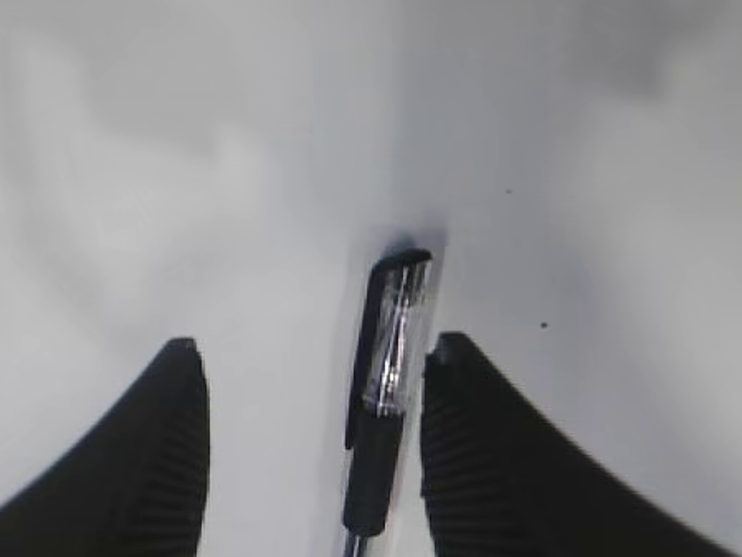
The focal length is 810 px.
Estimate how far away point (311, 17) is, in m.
0.174
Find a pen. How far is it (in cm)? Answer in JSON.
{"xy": [392, 318], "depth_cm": 17.6}
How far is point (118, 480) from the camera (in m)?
0.080
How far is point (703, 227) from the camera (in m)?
0.163
